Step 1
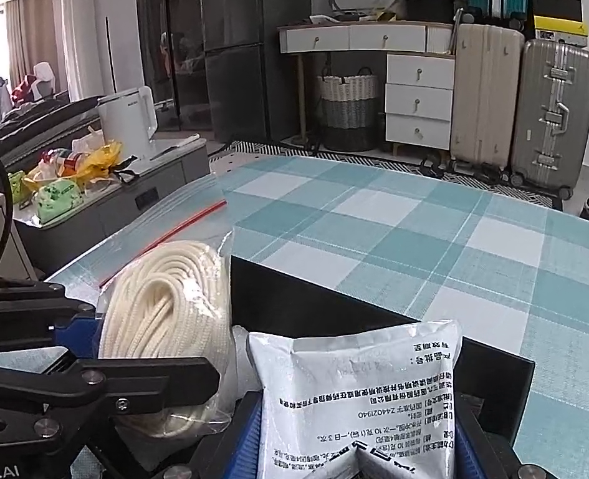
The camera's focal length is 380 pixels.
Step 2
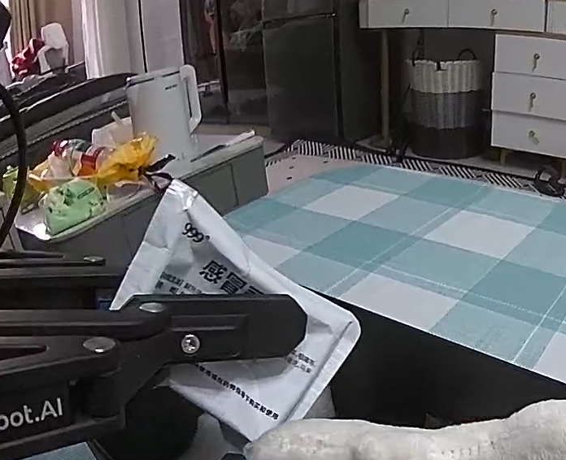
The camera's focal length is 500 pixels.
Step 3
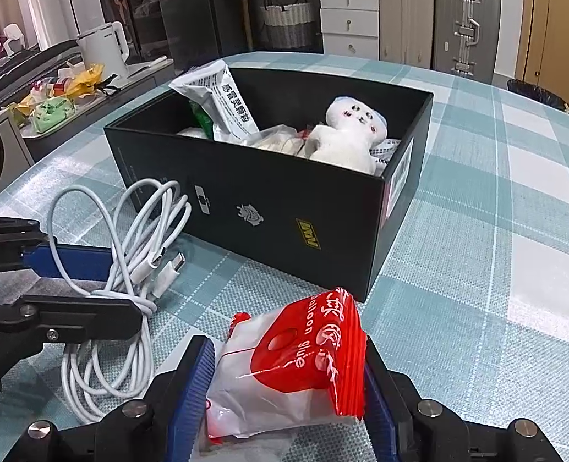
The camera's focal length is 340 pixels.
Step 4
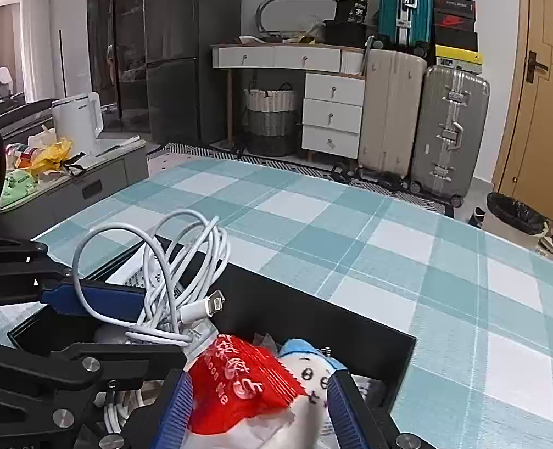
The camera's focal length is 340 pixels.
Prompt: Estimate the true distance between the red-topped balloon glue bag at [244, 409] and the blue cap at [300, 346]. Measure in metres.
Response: Roughly 0.054 m

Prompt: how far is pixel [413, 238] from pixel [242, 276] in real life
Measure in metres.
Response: Roughly 0.270 m

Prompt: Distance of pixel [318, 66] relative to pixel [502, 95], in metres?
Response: Roughly 1.132 m

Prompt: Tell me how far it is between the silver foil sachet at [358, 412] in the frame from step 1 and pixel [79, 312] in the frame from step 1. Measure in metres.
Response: Roughly 0.121 m

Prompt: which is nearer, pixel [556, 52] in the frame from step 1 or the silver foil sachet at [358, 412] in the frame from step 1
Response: The silver foil sachet at [358, 412] in the frame from step 1

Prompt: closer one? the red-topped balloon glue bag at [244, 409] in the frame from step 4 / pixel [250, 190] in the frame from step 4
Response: The red-topped balloon glue bag at [244, 409] in the frame from step 4

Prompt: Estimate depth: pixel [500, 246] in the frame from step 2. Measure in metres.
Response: Roughly 0.382 m

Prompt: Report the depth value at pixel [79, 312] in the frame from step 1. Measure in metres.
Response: Roughly 0.144 m

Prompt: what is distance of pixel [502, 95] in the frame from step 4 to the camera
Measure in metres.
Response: Roughly 1.625 m

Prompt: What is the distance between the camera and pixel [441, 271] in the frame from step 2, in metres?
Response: Roughly 0.359 m

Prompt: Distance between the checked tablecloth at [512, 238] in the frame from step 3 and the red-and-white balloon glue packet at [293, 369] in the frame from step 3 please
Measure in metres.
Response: Roughly 0.180 m

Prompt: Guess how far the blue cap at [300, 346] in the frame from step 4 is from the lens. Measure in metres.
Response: Roughly 0.143 m

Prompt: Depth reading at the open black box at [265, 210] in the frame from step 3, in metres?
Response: Roughly 0.156 m

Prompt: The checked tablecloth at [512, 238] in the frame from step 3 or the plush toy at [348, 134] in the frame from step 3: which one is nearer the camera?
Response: The plush toy

